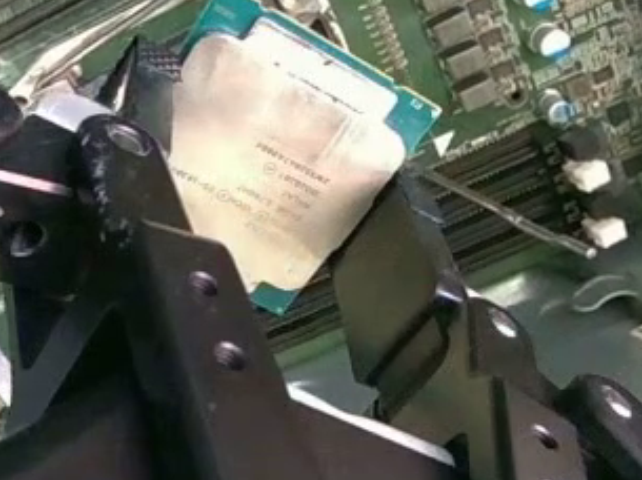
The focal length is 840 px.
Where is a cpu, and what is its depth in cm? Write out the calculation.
Position in the image: (291, 173)
Endpoints: (176, 57), (362, 218)
Size in pixels = √((362 − 176)² + (218 − 57)²) = 246 px
Actual size ≈ 4.6 cm
Distance = focal length × actual size ÷ size in pixels = 840 × 4.6 ÷ 246 = 15.7 cm
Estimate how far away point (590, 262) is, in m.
0.259
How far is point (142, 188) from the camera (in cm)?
10.6
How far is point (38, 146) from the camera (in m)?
0.114
